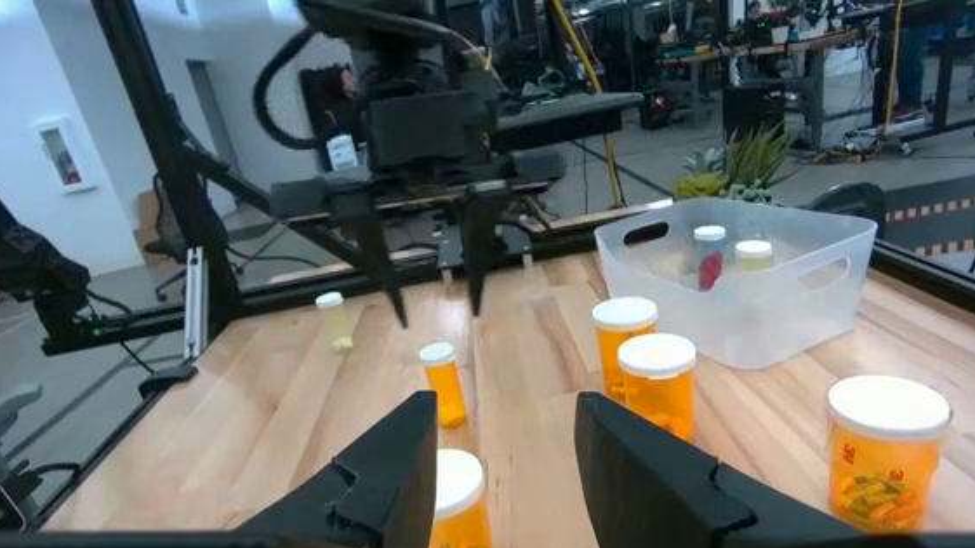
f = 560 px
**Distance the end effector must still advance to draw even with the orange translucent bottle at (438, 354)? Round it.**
28 centimeters.

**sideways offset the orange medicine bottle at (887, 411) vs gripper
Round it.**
Right by 18 centimeters.

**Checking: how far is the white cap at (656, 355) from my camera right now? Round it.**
34 centimeters.

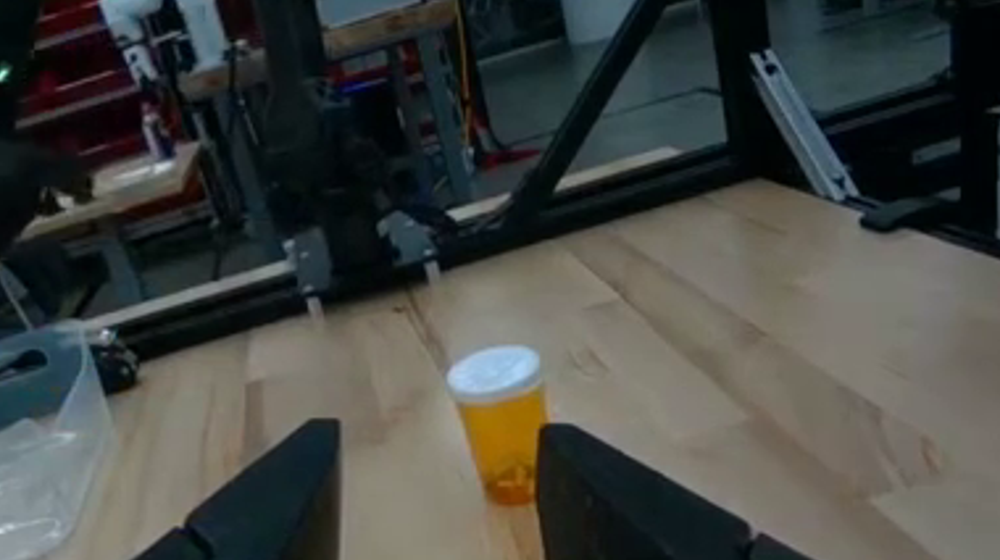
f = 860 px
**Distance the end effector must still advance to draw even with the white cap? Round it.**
27 centimeters.

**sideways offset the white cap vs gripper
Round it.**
Right by 4 centimeters.

